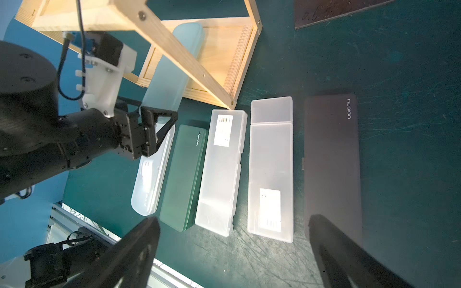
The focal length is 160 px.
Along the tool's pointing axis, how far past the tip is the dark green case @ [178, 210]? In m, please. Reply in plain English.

The forward offset of the dark green case from the gripper's fingertips along the approach axis is 0.17 m.

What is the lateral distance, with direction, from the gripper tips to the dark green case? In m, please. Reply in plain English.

The lateral shift required before the jaws line up with the dark green case is 0.11 m to the left.

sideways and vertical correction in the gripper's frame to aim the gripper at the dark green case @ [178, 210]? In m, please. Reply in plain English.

Aligning the claw with the dark green case @ [178, 210] in the gripper's frame takes 0.11 m to the left and 0.18 m down.

